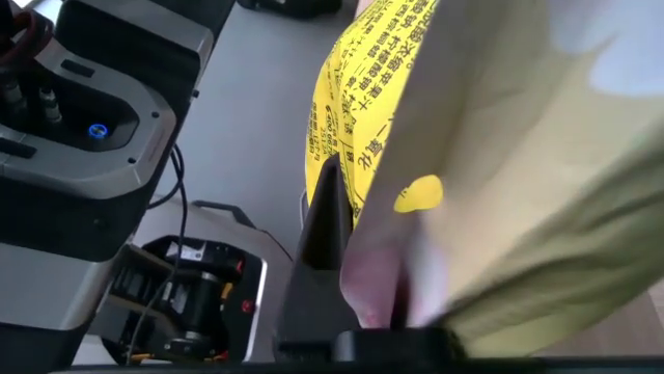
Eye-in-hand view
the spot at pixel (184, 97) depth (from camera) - 40.9cm
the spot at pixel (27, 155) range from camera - 29.3cm
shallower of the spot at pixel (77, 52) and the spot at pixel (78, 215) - the spot at pixel (78, 215)
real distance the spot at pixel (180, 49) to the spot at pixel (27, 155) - 19.8cm
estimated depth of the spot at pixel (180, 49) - 41.0cm
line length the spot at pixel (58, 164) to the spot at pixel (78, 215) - 5.1cm
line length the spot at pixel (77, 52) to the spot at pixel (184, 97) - 11.8cm
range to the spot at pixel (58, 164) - 30.2cm
